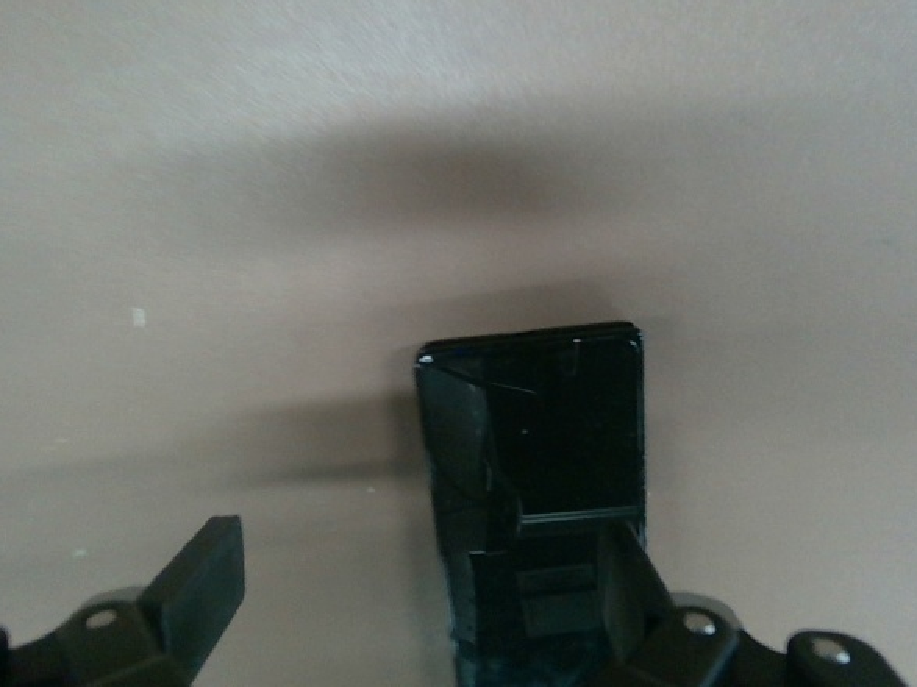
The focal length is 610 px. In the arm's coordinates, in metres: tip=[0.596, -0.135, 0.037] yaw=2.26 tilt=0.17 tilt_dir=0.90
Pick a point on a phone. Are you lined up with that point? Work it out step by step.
Phone: pixel (544, 423)
Where the gripper would land: (428, 465)
Gap right in the image ≈ 0.037 m
Gap up in the image ≈ 0.015 m
Image right, in the arm's axes = (cos(yaw), sin(yaw)) = (cos(2.26), sin(2.26)) = (-0.636, 0.772)
Image up, in the arm's axes = (-sin(yaw), cos(yaw)) = (-0.772, -0.636)
Move = gap right × image right + gap up × image up = 0.037 × (-0.636, 0.772) + 0.015 × (-0.772, -0.636) = (-0.035, 0.019) m
Goal = tip + move = (0.596, -0.135) + (-0.035, 0.019) = (0.561, -0.116) m
Distance to move = √((-0.035)² + 0.019²) = 0.040 m
Lined up (within 0.02 m)? 0.040 ≥ 0.02, so no
